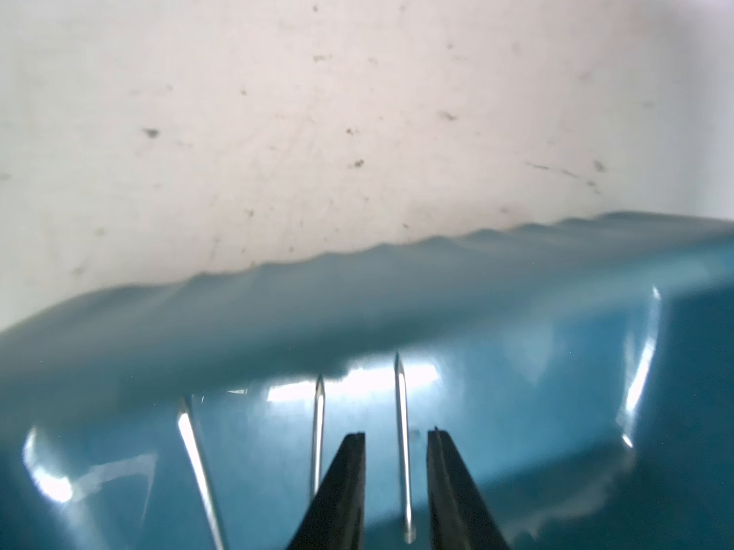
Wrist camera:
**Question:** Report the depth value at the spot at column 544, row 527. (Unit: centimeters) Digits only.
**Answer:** 15.1

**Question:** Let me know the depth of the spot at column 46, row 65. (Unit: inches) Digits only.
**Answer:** 3.0

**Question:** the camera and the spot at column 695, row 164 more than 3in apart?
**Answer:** Yes.

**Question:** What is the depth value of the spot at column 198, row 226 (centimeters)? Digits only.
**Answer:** 9.0

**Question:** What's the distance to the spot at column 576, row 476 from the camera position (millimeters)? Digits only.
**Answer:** 154

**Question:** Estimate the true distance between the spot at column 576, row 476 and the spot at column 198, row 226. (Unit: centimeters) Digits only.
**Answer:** 18.7

